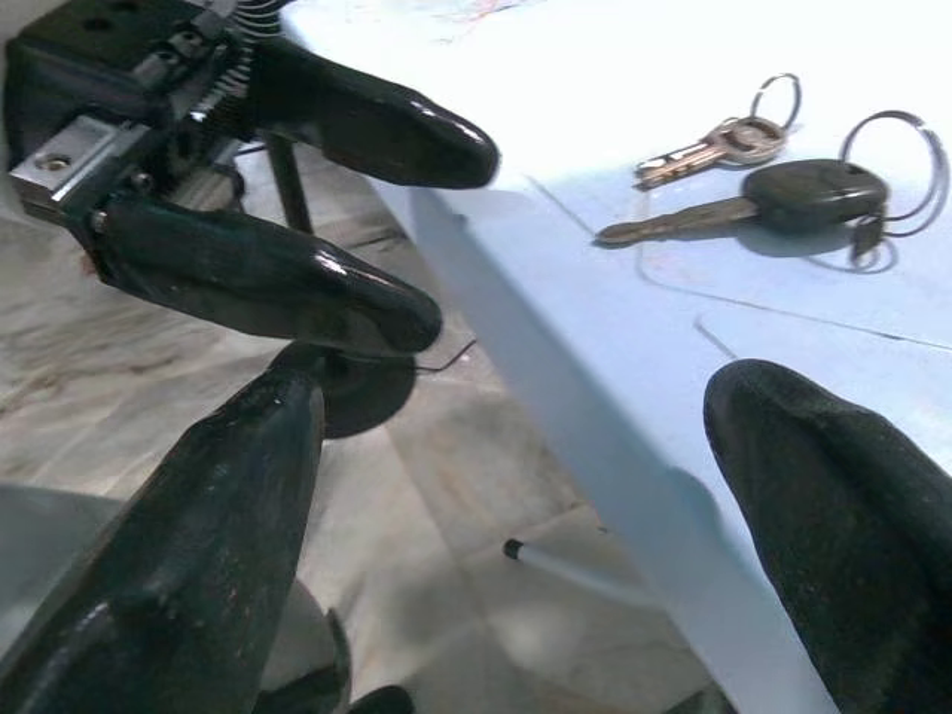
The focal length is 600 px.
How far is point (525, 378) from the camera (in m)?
0.173
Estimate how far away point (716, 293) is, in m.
0.157
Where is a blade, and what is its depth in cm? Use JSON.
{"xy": [732, 208], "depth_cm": 17.7}
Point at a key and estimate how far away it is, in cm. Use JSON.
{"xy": [751, 140], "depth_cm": 20.5}
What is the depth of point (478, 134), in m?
0.175
